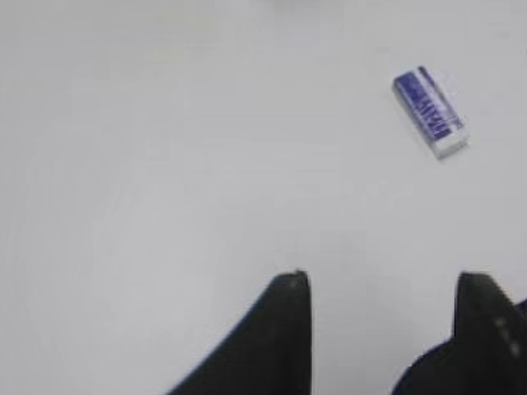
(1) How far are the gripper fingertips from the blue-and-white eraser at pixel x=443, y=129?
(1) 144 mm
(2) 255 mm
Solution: (2) 255 mm
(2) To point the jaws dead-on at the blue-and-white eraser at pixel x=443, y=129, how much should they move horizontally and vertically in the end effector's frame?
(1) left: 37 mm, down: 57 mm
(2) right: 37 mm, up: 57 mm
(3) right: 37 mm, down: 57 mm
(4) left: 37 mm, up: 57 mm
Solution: (3) right: 37 mm, down: 57 mm
